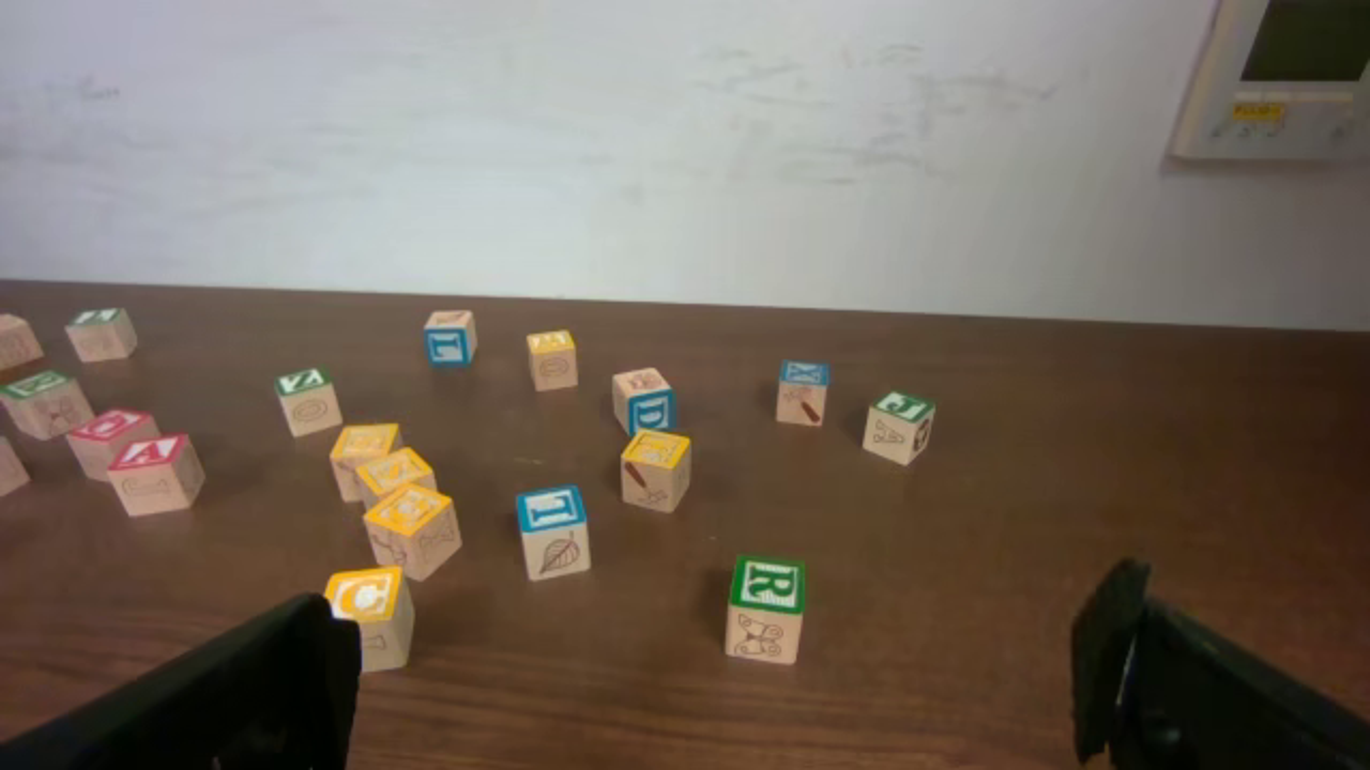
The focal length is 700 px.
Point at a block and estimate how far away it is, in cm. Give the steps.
Location: (767, 580)
Edges: (760, 659), (771, 559)
Size in pixels = sqrt((771 - 760)^2 + (659 - 559)^2) = 101 px
True size ≈ 4.1 cm
Depth = focal length * true size / size in pixels = 700 * 4.1 / 101 = 28.4 cm
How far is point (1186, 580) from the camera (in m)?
0.341
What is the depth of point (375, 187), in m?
0.606
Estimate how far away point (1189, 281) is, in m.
0.607
